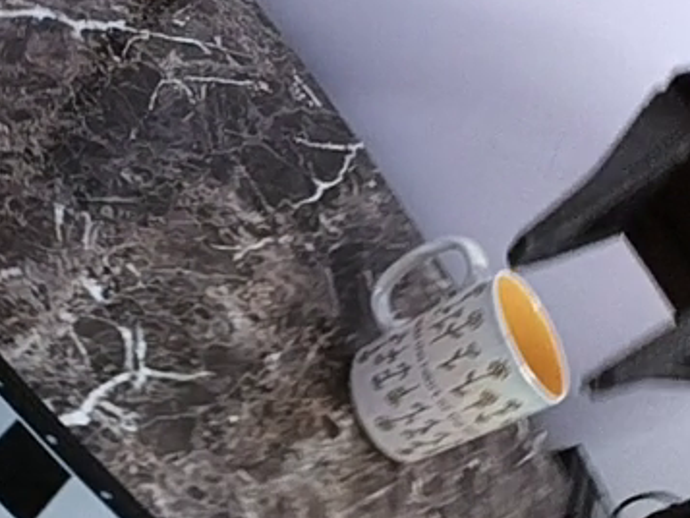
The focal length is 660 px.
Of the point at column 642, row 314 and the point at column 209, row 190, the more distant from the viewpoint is the point at column 642, row 314.
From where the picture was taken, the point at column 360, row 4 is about 696 mm away.
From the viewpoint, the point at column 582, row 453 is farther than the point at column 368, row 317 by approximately 229 mm.
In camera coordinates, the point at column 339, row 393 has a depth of 423 mm.
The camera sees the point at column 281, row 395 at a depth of 378 mm.
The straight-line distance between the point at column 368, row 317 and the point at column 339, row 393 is 85 mm.
